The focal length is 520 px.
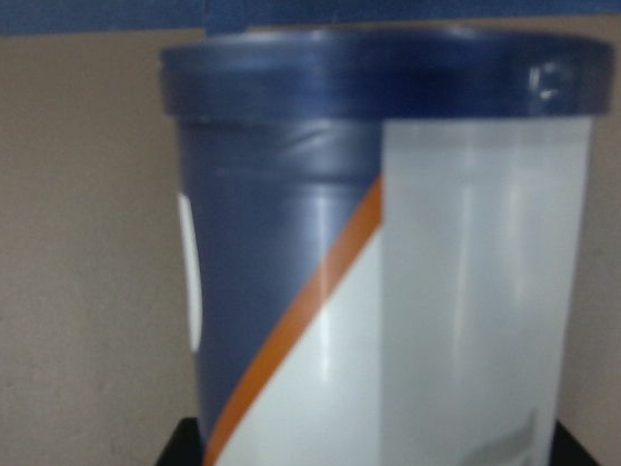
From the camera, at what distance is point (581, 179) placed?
5.20 inches

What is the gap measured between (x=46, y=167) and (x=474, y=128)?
0.358 ft

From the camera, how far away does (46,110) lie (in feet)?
0.435

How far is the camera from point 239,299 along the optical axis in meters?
0.083

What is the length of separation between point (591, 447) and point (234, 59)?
15.7 centimetres

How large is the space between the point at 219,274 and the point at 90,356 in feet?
0.279

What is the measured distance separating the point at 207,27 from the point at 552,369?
0.124 meters

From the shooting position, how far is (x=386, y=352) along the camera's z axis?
0.259 feet

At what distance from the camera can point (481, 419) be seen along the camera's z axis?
87 millimetres

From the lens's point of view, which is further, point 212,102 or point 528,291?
point 528,291

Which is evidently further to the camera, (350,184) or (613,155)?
(613,155)

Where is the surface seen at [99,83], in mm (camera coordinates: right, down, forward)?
(-53, -37, 131)

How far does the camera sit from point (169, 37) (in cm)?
12.9

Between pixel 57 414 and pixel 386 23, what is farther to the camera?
pixel 57 414

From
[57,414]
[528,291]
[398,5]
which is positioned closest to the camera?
[528,291]

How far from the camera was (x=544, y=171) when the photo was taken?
0.350ft

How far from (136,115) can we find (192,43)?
24 millimetres

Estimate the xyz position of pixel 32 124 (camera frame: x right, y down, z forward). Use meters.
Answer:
(-0.071, -0.028, 0.133)

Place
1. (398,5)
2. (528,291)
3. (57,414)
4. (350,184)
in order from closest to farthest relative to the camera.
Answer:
(350,184) → (528,291) → (398,5) → (57,414)

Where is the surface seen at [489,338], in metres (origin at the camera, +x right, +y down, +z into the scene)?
(0.031, 0.018, 0.088)

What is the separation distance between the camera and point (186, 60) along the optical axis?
0.420ft

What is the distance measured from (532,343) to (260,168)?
72 millimetres

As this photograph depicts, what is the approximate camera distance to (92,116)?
13.3 cm
